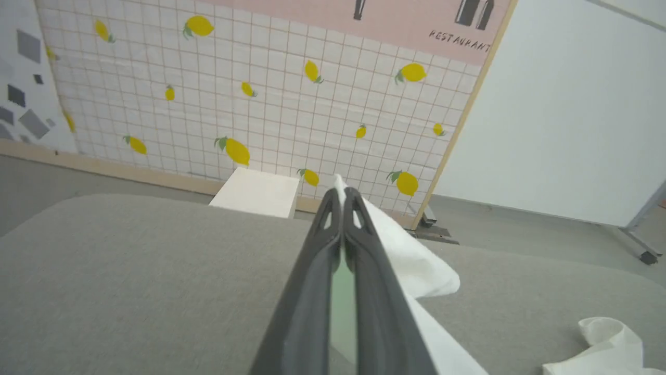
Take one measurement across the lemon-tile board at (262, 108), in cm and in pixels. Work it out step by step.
Real size ~ 125.1 cm
Opposite edges: (65, 108), (463, 108)
Apparent size = 463 - 65 = 398 px
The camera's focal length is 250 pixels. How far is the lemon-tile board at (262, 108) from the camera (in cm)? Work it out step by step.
Depth = focal length * real size / apparent size = 250 * 125.1 / 398 = 78.6 cm
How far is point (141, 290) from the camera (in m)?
0.243
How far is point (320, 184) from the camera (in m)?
0.899
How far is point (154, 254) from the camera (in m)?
0.283
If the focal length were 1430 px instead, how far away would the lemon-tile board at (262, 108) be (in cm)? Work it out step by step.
Depth = focal length * real size / apparent size = 1430 * 125.1 / 398 = 449.5 cm
